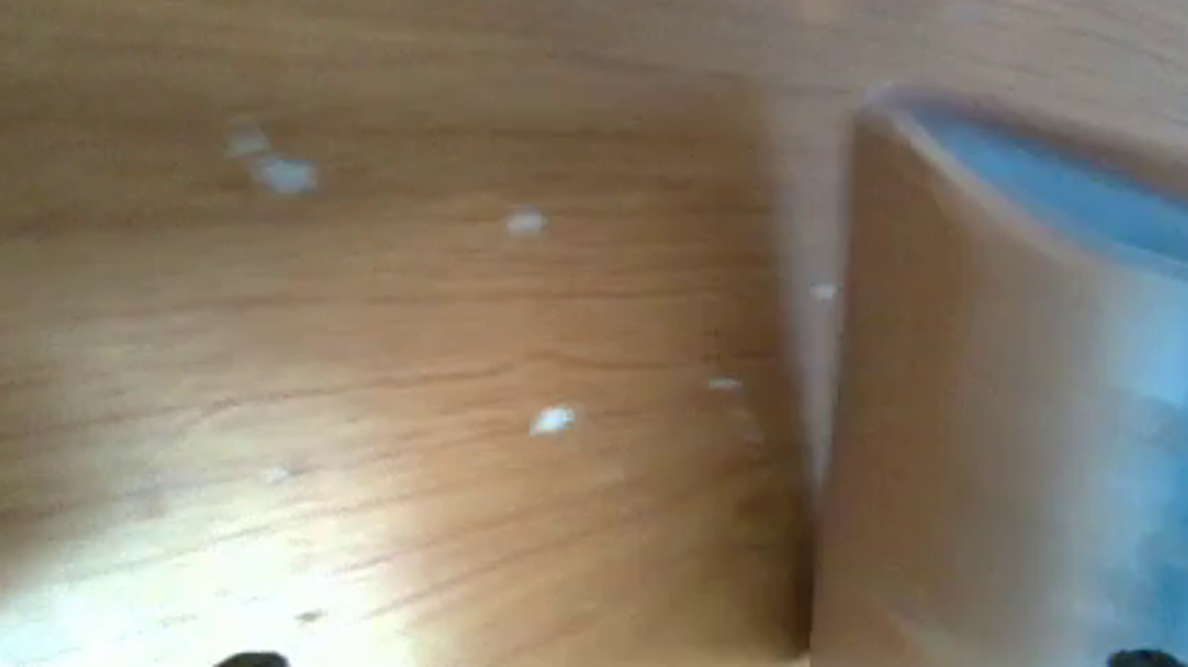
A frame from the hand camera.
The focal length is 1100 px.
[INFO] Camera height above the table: 11.4 centimeters
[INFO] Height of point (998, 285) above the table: 5.5 centimeters
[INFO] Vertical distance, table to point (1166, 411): 7.0 centimeters
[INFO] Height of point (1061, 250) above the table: 6.2 centimeters
